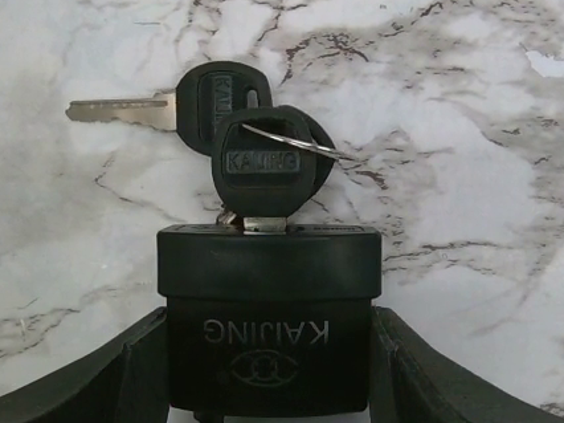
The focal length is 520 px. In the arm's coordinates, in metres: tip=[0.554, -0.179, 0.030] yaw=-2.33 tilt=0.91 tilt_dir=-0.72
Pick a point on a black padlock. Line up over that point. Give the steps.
Black padlock: pixel (269, 321)
Where the gripper would land: (270, 319)
Gap right in the image ≈ 0.001 m
Gap up in the image ≈ 0.001 m
Image right, in the arm's axes = (cos(yaw), sin(yaw)) = (cos(-2.33), sin(-2.33)) = (-0.688, -0.725)
Image up, in the arm's axes = (-sin(yaw), cos(yaw)) = (0.725, -0.688)
Move = gap right * image right + gap up * image up = 0.001 * (-0.688, -0.725) + 0.001 * (0.725, -0.688) = (0.000, -0.001) m
Target = tip + move = (0.554, -0.179) + (0.000, -0.001) = (0.554, -0.180) m
Distance to move = sqrt(0.000^2 + (-0.001)^2) = 0.001 m
Lined up before moving (within 0.02 m)? 0.001 < 0.02, so yes
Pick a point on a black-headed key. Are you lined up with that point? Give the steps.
Black-headed key: pixel (272, 165)
Where the gripper would land: (270, 319)
Gap right in the image ≈ 0.001 m
Gap up in the image ≈ 0.041 m
Image right, in the arm's axes = (cos(yaw), sin(yaw)) = (cos(-2.33), sin(-2.33)) = (-0.688, -0.725)
Image up, in the arm's axes = (-sin(yaw), cos(yaw)) = (0.725, -0.688)
Move = gap right * image right + gap up * image up = 0.001 * (-0.688, -0.725) + 0.041 * (0.725, -0.688) = (0.029, -0.029) m
Target = tip + move = (0.554, -0.179) + (0.029, -0.029) = (0.583, -0.208) m
Distance to move = sqrt(0.029^2 + (-0.029)^2) = 0.041 m
Lined up (within 0.02 m)? 0.041 >= 0.02, so no
